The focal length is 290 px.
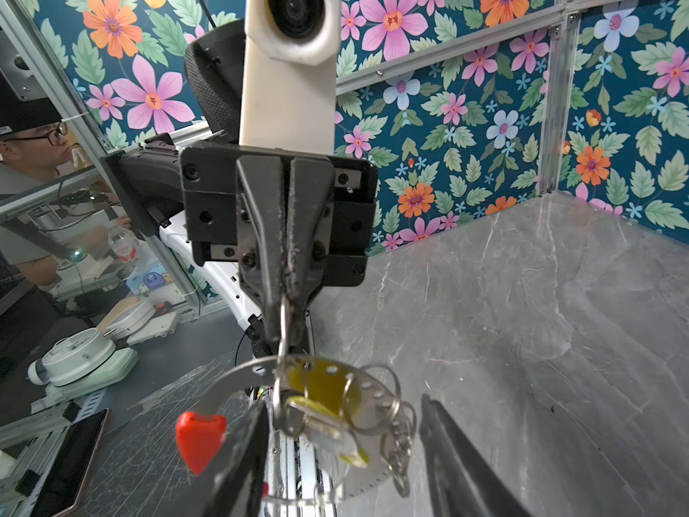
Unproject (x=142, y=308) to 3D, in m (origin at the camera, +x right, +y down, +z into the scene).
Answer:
(-0.508, 0.118, 0.734)

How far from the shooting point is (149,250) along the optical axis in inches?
29.57

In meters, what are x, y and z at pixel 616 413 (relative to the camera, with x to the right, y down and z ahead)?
(0.339, 0.182, 0.368)

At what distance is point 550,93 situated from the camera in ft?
2.33

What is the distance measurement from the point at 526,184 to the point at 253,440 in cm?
96.7

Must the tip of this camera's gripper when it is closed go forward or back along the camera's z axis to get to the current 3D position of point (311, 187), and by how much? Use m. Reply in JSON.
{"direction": "forward", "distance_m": 0.030}

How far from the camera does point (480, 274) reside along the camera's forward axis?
0.61 meters

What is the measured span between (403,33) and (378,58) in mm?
67

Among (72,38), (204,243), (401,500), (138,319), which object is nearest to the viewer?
(401,500)

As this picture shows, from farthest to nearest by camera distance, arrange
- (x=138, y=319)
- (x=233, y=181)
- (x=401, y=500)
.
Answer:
1. (x=138, y=319)
2. (x=233, y=181)
3. (x=401, y=500)

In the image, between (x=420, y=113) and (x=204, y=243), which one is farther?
(x=420, y=113)

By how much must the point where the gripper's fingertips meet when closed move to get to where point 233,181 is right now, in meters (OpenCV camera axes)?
(-0.053, -0.083, 0.043)

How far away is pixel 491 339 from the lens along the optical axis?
1.613 ft

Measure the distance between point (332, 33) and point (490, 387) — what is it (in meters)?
0.47

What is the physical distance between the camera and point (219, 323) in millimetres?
703

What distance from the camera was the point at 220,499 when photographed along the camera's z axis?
0.213ft

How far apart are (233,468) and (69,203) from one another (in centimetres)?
86.3

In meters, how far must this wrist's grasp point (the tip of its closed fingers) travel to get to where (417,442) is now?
0.37

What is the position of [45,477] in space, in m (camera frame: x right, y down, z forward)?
(-0.506, 0.345, 0.502)

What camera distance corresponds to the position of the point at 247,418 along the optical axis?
0.09 meters

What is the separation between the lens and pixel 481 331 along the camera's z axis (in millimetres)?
510

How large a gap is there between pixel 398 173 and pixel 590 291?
45.6 centimetres

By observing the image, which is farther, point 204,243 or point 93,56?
point 93,56

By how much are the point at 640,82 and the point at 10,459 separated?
1376 mm

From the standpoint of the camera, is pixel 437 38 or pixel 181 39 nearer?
pixel 181 39

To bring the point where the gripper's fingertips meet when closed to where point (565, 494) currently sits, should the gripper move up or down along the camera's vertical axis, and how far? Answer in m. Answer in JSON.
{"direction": "down", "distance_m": 0.195}

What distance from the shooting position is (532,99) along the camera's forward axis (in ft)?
2.37
